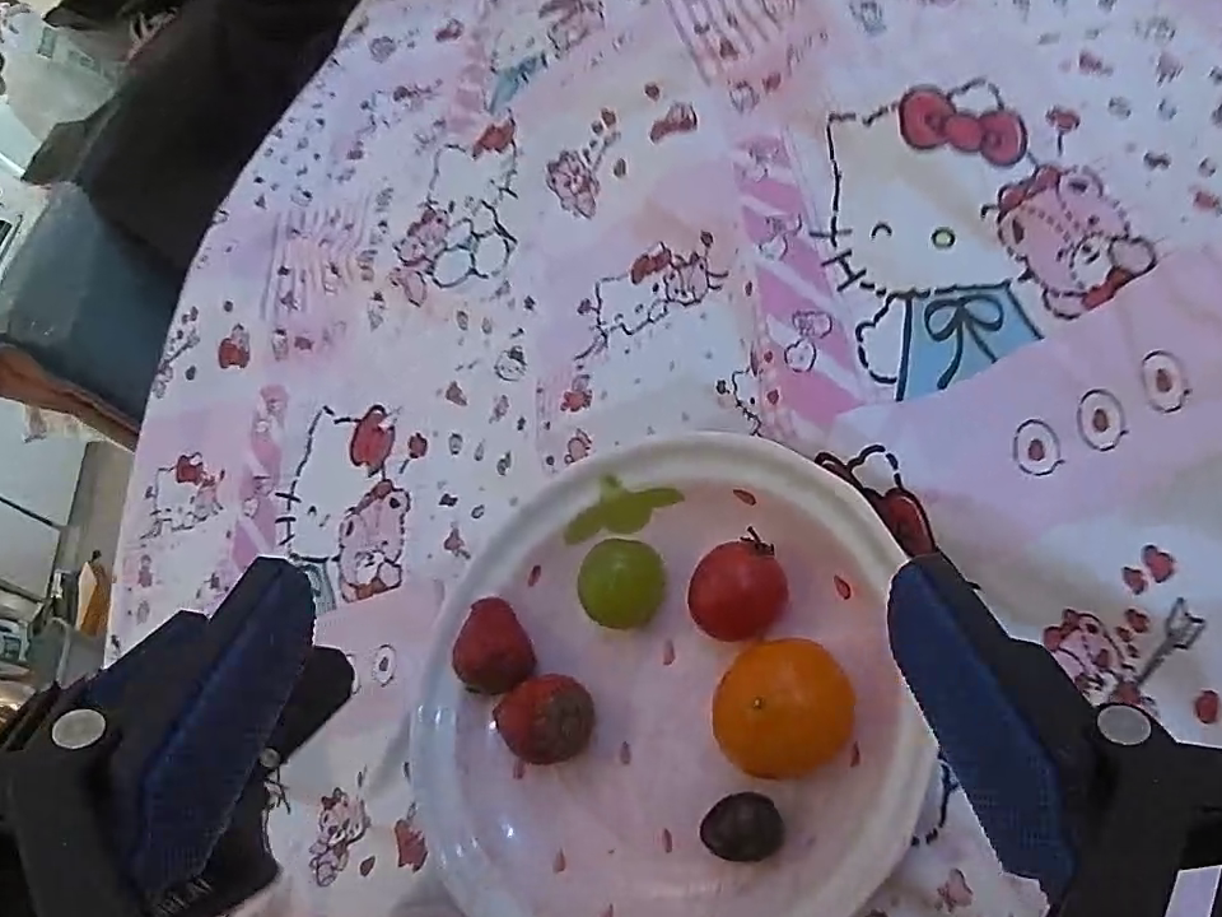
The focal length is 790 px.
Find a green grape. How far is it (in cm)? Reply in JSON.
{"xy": [621, 583], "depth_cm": 27.0}
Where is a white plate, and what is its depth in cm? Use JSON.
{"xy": [447, 842], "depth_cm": 24.6}
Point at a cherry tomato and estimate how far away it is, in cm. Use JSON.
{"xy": [736, 590], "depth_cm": 24.3}
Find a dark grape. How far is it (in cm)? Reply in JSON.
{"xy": [742, 825], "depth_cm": 20.4}
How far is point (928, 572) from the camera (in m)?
0.100
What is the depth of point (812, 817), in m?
0.204
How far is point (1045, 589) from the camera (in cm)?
18.8
